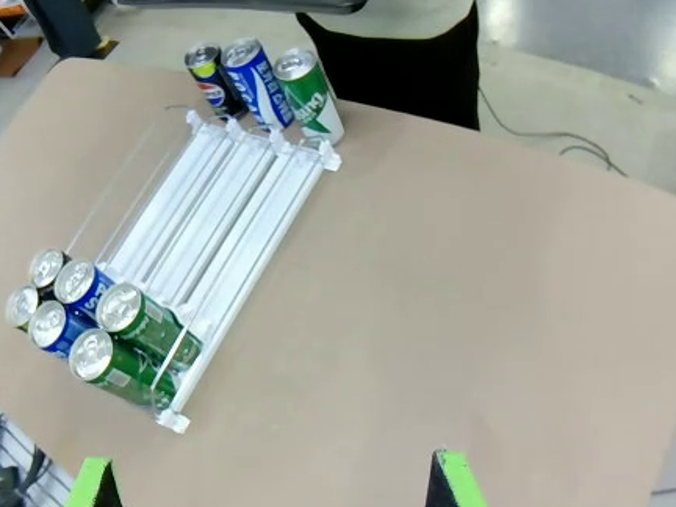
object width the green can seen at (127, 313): 4.8 centimetres.
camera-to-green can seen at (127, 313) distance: 52.7 centimetres.
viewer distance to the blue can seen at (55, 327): 55.1 centimetres.
